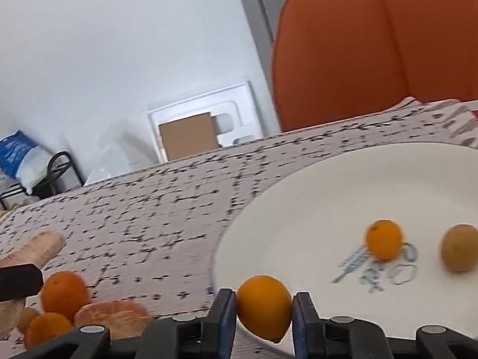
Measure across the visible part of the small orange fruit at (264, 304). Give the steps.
Physical size ≈ 2.1 cm
Endpoints: (264, 275), (264, 339)
Size in pixels = 339 − 275 = 64 px
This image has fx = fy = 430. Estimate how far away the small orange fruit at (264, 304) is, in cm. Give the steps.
Depth = focal length × physical size / size in pixels = 430 × 2.1 / 64 = 14.1 cm
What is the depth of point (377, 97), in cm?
70.9
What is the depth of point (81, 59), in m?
1.69
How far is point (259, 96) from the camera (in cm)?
171.8
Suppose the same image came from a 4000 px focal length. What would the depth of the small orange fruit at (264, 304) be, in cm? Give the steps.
Depth = focal length × physical size / size in pixels = 4000 × 2.1 / 64 = 131.2 cm
